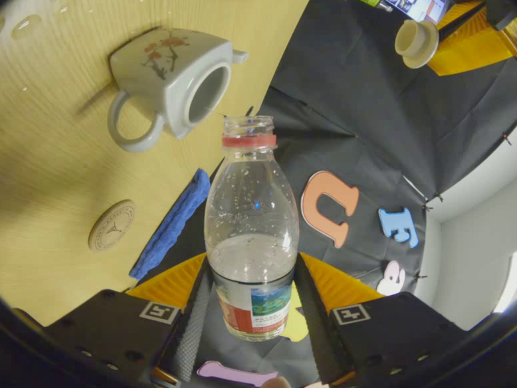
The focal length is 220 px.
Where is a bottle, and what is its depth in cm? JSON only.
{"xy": [251, 206], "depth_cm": 10.4}
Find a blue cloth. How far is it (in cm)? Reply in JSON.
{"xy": [157, 244], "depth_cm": 43.6}
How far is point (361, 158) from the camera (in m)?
0.870
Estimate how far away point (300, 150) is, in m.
0.821
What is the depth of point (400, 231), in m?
0.827
